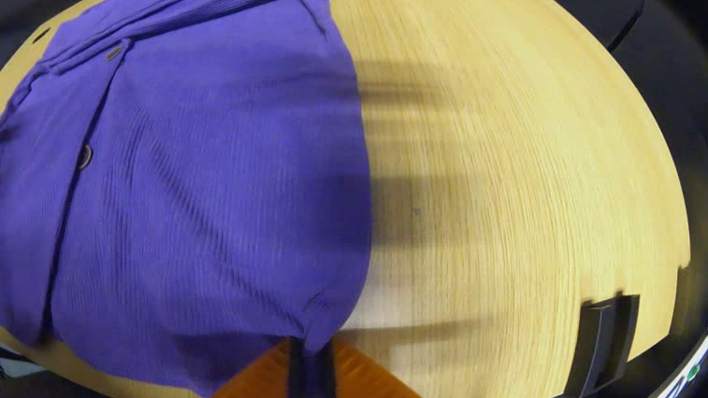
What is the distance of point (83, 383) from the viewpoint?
9.8 centimetres

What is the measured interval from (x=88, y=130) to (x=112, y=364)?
179 millimetres

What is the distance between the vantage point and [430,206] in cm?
15.0

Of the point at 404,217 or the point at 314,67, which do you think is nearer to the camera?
the point at 404,217

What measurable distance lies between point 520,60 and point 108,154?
0.32m

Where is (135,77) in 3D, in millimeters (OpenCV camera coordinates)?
(-157, -111, 165)

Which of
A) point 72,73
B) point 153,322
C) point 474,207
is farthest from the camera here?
point 72,73

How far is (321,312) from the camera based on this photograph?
0.13m

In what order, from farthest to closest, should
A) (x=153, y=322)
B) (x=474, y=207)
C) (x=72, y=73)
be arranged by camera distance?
(x=72, y=73)
(x=474, y=207)
(x=153, y=322)

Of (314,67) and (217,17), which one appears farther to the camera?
(217,17)

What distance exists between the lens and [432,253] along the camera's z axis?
0.467 ft

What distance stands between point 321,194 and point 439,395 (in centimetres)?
13.2

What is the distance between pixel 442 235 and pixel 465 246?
14mm

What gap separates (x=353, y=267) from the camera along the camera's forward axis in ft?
0.44

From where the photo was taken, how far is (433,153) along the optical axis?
0.16 metres

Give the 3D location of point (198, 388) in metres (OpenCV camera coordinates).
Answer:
(-0.073, 0.106, 0.107)

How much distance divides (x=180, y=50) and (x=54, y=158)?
0.13m

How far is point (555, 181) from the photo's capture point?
0.531 feet

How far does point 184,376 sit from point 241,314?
0.05 meters

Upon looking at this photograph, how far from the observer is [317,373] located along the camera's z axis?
11.5cm

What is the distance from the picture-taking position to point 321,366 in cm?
11.5

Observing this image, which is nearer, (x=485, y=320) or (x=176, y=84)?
(x=485, y=320)

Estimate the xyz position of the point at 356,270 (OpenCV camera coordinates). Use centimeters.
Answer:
(0.2, 3.7, 13.5)
